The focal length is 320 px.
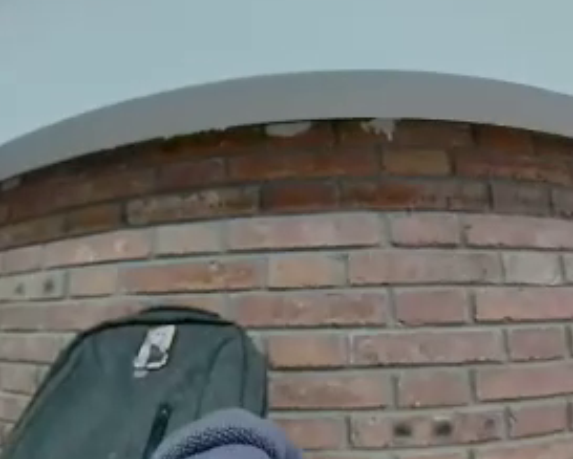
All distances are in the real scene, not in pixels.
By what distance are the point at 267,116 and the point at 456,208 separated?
0.314 metres

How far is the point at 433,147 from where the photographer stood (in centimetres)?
50.9

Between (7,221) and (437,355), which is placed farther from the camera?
(7,221)

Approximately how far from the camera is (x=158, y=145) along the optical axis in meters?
0.560

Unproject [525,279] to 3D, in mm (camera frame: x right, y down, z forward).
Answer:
(365, 57, 424)

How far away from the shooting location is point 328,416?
381 mm

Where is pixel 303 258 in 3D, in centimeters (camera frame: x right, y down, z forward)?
(2.5, 4.2, 46.4)

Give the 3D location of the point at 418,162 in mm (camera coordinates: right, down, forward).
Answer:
(207, -112, 502)

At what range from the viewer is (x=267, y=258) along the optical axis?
1.539 feet

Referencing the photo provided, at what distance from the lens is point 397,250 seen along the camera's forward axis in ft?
1.498

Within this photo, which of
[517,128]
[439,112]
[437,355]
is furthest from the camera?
[517,128]

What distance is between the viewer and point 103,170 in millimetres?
559

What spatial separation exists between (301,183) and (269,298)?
18.6 centimetres

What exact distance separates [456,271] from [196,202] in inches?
16.23

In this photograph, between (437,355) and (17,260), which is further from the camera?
(17,260)

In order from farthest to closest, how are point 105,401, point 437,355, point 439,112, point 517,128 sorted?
1. point 517,128
2. point 439,112
3. point 437,355
4. point 105,401

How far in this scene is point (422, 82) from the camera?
411 millimetres

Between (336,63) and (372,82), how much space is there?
0.173 feet

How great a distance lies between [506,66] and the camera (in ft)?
1.286

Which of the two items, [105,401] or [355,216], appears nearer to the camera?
[105,401]

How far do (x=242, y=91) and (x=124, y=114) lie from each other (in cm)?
17.7

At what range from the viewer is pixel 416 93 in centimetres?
43.1

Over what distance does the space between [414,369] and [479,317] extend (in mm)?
124
